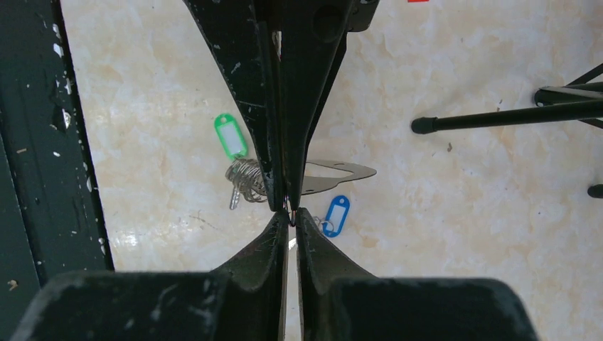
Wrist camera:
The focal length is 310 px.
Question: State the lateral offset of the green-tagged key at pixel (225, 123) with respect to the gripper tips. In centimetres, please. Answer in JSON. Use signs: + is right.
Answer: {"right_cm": -7.3}

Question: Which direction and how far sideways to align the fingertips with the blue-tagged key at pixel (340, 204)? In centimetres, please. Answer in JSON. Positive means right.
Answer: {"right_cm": 4.7}

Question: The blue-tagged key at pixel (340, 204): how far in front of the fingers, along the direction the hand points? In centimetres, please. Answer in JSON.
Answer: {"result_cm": 11.4}

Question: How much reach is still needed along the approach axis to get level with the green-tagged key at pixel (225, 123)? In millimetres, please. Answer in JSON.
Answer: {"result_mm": 158}

